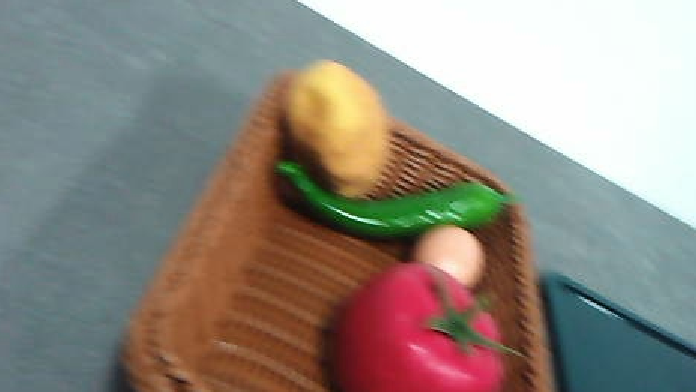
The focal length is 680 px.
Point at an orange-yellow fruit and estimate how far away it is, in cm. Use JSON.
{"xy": [336, 125], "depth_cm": 38.4}
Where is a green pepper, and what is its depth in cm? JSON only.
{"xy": [393, 212], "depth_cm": 43.8}
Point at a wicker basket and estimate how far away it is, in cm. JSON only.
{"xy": [213, 337], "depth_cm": 32.6}
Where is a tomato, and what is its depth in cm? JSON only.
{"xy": [416, 346], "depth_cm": 30.0}
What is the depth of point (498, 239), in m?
0.456
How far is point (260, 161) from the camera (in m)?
0.369
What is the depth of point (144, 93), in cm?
44.8
